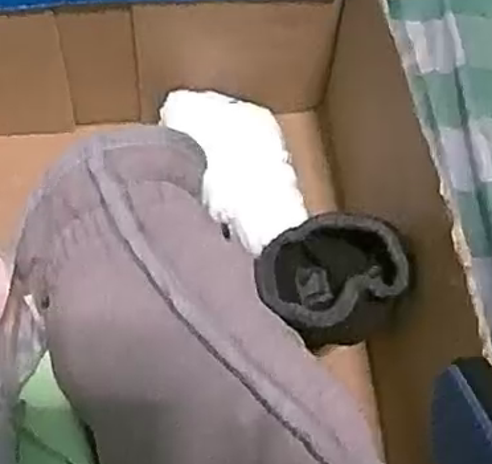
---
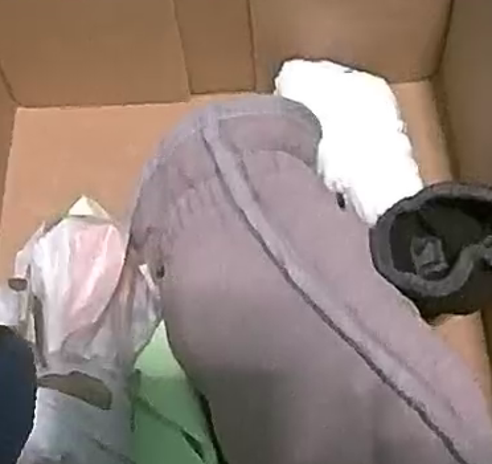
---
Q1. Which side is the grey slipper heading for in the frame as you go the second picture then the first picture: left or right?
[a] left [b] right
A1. a

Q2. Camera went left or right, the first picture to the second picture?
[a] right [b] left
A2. b

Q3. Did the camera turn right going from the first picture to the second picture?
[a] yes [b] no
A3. b

